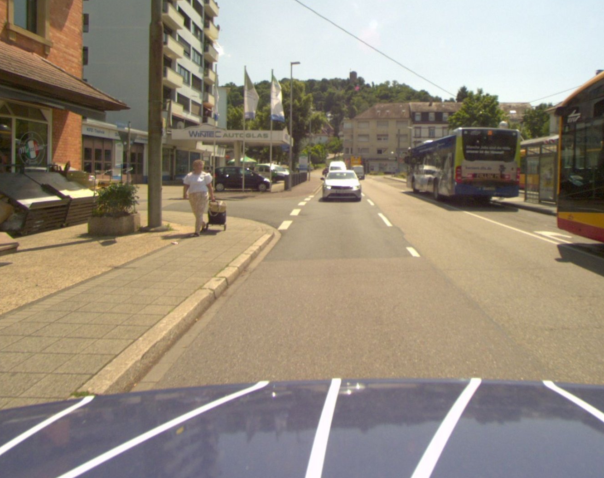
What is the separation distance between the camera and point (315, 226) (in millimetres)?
12148

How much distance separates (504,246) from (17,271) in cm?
854

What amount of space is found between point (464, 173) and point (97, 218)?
12.4 m

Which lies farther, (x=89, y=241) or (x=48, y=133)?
(x=48, y=133)

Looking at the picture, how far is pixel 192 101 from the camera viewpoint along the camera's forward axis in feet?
132

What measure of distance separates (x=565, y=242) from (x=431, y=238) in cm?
286

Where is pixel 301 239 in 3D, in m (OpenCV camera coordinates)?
(0.03, -0.03, 10.19)

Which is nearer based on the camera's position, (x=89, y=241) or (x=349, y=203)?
(x=89, y=241)

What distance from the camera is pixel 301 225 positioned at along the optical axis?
1239 centimetres

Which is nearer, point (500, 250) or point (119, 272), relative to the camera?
point (119, 272)

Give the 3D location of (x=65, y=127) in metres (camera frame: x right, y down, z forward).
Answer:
(-6.48, -3.15, 11.69)

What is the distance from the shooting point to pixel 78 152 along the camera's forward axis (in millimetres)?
12384

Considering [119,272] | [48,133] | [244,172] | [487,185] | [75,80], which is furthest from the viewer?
[244,172]

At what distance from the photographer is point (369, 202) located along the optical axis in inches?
726

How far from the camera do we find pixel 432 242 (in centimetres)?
886

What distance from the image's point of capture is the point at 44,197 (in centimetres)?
979

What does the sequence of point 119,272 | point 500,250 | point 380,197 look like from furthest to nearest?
point 380,197 > point 500,250 > point 119,272

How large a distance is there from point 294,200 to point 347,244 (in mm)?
12135

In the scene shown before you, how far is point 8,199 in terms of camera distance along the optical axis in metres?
8.91

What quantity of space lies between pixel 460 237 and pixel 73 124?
36.2 ft

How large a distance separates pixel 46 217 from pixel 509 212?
45.9ft

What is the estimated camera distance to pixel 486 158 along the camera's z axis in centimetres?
1511

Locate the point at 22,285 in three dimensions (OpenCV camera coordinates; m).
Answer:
(-3.65, 0.56, 5.98)
